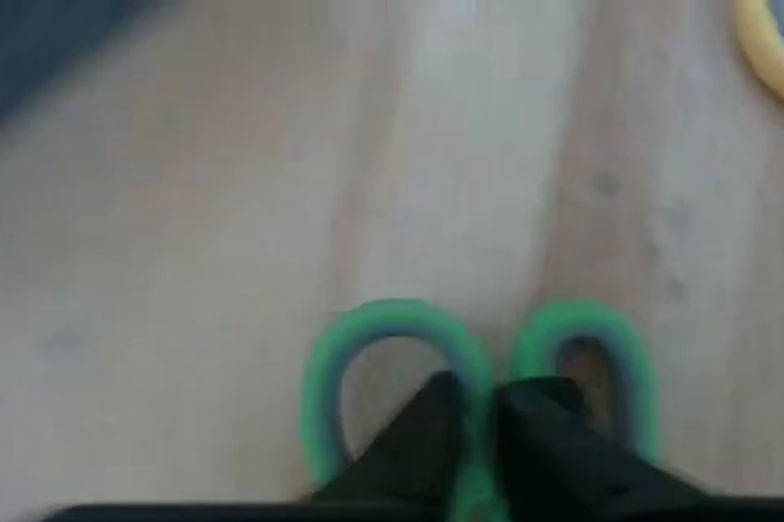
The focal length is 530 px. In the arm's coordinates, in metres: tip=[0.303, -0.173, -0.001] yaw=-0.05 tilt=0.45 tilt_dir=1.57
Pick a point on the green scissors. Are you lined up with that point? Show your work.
Green scissors: pixel (388, 317)
Going straight down, the gripper lands at: (467, 389)
Gap right in the picture ≈ -0.017 m
Gap up in the picture ≈ 0.016 m
Picture right, in the arm's axes = (cos(yaw), sin(yaw)) = (cos(-0.05), sin(-0.05)) = (0.999, -0.050)
Picture up, in the arm's axes = (-sin(yaw), cos(yaw)) = (0.050, 0.999)
Move = gap right × picture right + gap up × picture up = -0.017 × (0.999, -0.050) + 0.016 × (0.050, 0.999) = (-0.016, 0.017) m
Target = tip + move = (0.303, -0.173) + (-0.016, 0.017) = (0.287, -0.156) m
Distance to move = √((-0.016)² + 0.017²) = 0.023 m
Lined up (within 0.02 m)? 0.023 ≥ 0.02, so no
